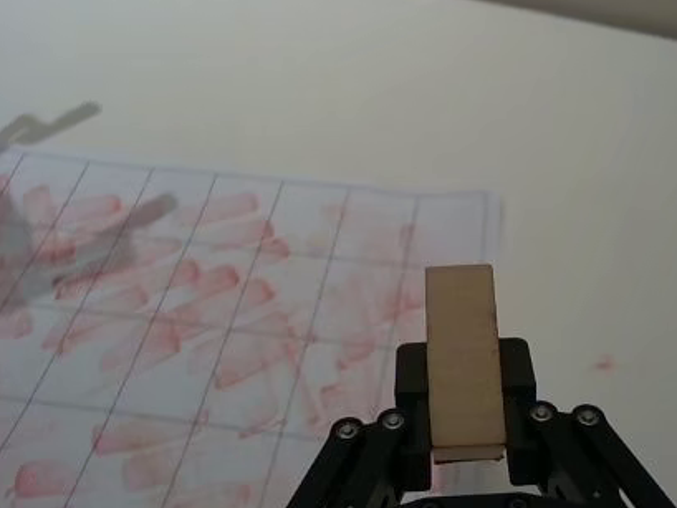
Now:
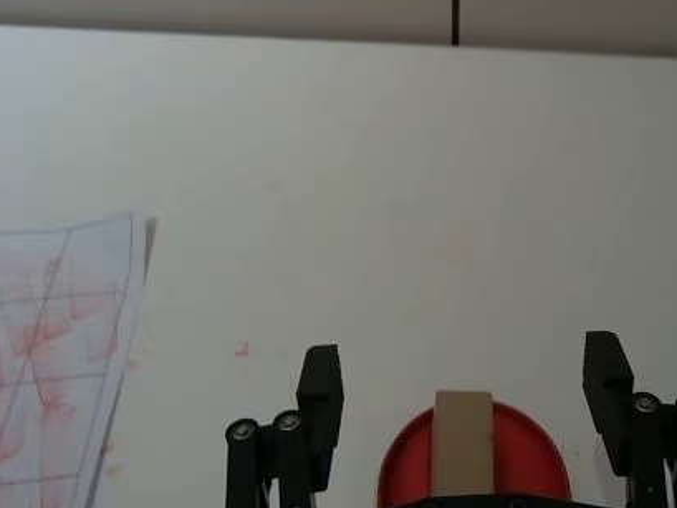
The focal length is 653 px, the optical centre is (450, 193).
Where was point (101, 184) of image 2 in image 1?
[447, 155]
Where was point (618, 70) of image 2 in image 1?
out of view
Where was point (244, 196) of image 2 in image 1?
[589, 194]
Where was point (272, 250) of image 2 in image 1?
[623, 259]
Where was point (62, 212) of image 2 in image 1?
[411, 177]
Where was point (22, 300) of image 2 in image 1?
[381, 262]
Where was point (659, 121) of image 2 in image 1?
out of view
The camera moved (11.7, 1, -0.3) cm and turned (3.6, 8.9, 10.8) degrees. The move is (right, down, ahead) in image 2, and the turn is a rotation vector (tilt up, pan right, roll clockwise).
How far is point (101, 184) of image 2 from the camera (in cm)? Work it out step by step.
Match in image 1: (447, 155)
Lens distortion: small
With the camera's turn undone = (447, 155) rotated by (-3.6, -8.9, -10.8) degrees = (342, 207)
Disparity in x = 342 - 101 = 241 px
Pixels from centre = 342 - 450 = -108 px
Depth = (focal length · move right - pixels from centre · move ahead) / disparity = (653 · 11.7 - (-108) · (-0.3)) / 241 = (7640.1 - 32.4) / 241 = 7607.7 / 241 = 31.6 cm
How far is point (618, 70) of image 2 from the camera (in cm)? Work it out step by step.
Match in image 1: out of view, so can't triangulate
Depth by eye ≈ 38.1 cm
